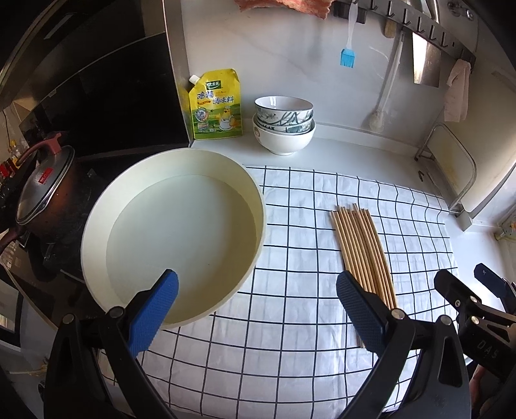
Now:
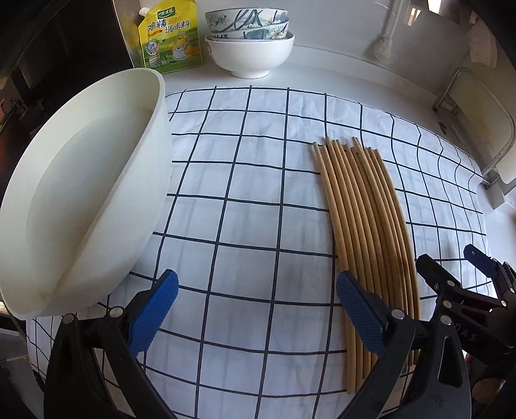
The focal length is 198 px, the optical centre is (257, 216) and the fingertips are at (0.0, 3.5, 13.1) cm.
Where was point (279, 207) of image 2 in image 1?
[316, 250]
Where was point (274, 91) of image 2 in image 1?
[305, 173]
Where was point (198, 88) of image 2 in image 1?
[252, 166]
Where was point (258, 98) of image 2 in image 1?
[295, 178]
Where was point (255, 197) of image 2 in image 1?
[303, 246]
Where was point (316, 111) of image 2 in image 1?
[331, 187]
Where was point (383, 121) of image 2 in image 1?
[372, 189]
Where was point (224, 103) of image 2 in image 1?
[274, 181]
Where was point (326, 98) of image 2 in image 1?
[337, 177]
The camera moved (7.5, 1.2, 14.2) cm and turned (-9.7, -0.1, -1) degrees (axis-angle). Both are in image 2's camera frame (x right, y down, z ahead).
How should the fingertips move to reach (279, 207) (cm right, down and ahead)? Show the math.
Same point in image 1: (316, 250)
Lens distortion: too large to triangulate
Depth by eye ≈ 16.5 cm
Right of the camera = (x − centre x) × depth ÷ focal length = (279 − 257) × 16.5 ÷ 198 = 1.8 cm
Down from the camera = (y − centre y) × depth ÷ focal length = (207 − 216) × 16.5 ÷ 198 = -0.8 cm
Offset = (right, down, depth) − fingertips = (1.8, -0.8, 16.5) − (0.0, 3.5, 13.1) = (1.8, -4.3, 3.4) cm
Between the fingers? no
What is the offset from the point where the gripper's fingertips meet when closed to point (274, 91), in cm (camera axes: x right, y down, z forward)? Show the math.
Same point in image 1: (305, 173)
Lens distortion: too large to triangulate
Depth by eye ≈ 21.0 cm
Right of the camera ≈ 2.1 cm
Down from the camera ≈ -15.6 cm
Offset = (right, down, depth) − fingertips = (2.1, -15.6, 21.0) − (0.0, 3.5, 13.1) = (2.1, -19.1, 7.9) cm
Between the fingers? no
